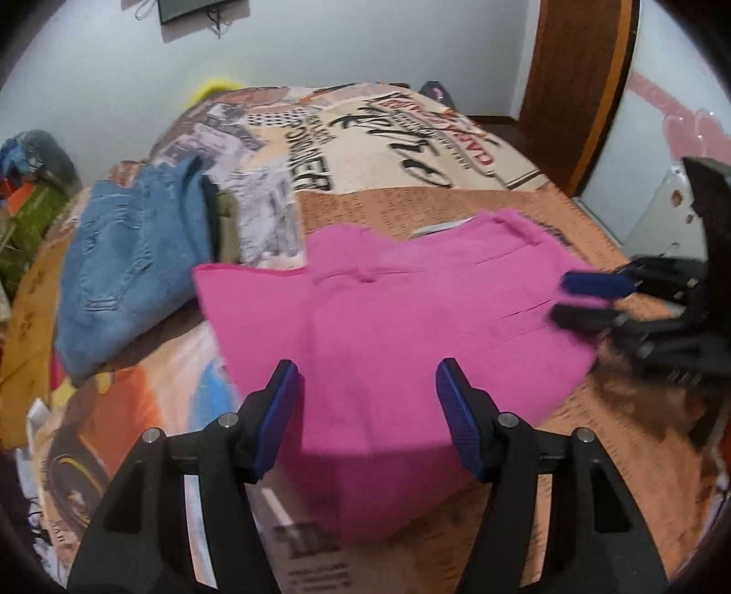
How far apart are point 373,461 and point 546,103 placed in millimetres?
2333

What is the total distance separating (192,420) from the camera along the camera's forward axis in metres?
0.134

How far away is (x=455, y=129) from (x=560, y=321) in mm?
361

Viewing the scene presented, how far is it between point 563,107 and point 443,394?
2.214 m

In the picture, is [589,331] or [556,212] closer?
[589,331]

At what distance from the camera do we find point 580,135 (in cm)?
124.6

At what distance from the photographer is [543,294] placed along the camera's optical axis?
161 millimetres

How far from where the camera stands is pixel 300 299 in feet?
0.511

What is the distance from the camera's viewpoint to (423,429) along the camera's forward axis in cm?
10.9

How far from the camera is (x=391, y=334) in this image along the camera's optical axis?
0.141m

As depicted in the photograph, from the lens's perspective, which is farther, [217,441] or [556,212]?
[556,212]

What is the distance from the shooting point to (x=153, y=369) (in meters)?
0.188

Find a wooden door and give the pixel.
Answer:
(580, 82)

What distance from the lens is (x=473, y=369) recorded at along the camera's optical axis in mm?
128

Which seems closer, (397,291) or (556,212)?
(397,291)

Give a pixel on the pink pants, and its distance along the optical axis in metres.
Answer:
(393, 315), 0.149 metres

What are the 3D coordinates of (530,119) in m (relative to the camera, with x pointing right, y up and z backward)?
(1.265, 1.359, -1.592)

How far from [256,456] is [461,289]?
14.2cm

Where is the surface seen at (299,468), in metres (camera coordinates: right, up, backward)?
(-0.030, -0.076, -0.103)
